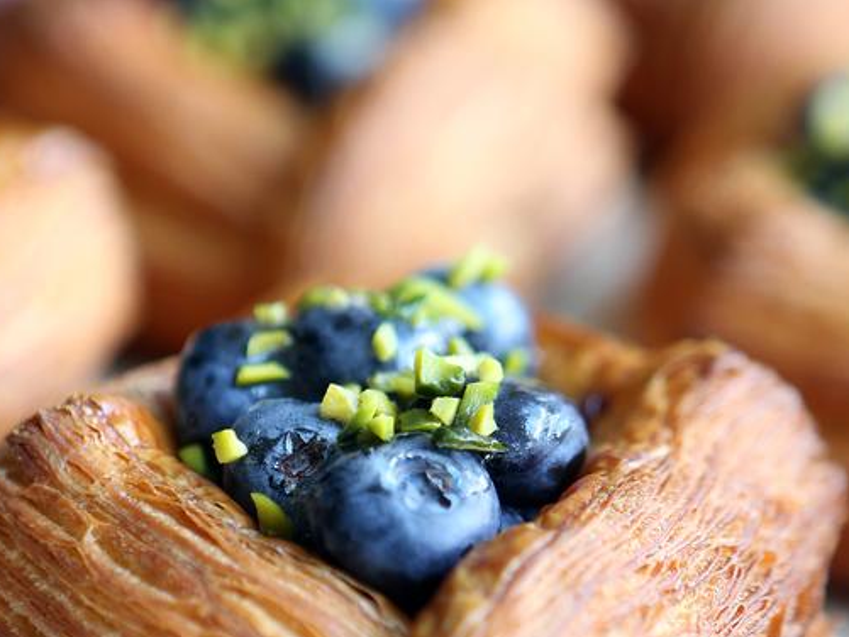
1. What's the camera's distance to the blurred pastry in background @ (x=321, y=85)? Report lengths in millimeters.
387 millimetres
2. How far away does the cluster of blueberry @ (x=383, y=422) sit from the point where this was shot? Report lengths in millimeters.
244 millimetres
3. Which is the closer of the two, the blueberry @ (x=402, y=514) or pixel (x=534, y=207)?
the blueberry @ (x=402, y=514)
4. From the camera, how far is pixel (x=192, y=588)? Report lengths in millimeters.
240 millimetres
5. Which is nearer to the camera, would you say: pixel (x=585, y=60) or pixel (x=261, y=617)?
pixel (x=261, y=617)
